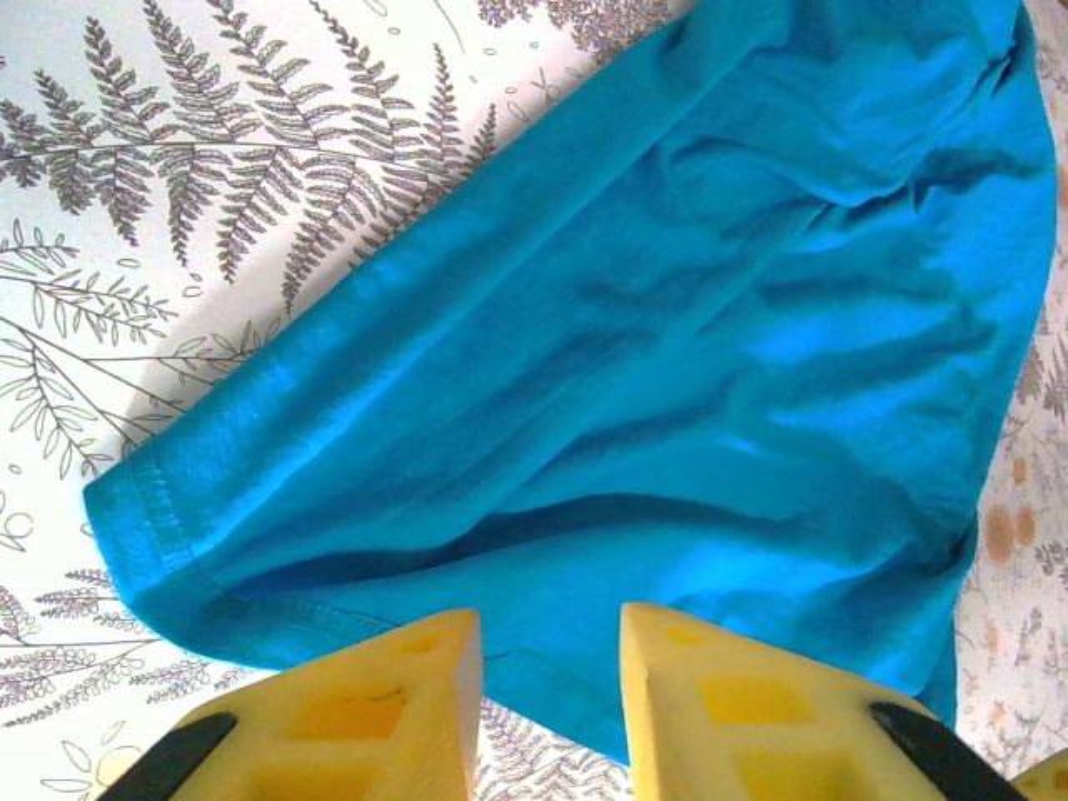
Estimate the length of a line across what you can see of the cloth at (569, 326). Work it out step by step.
Real size ≈ 24.3 cm
Opposite edges: (569, 99), (569, 736)
Apparent size = 736 - 99 = 637 px
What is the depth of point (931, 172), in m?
0.379
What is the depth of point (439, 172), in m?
0.227
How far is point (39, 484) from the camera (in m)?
0.161
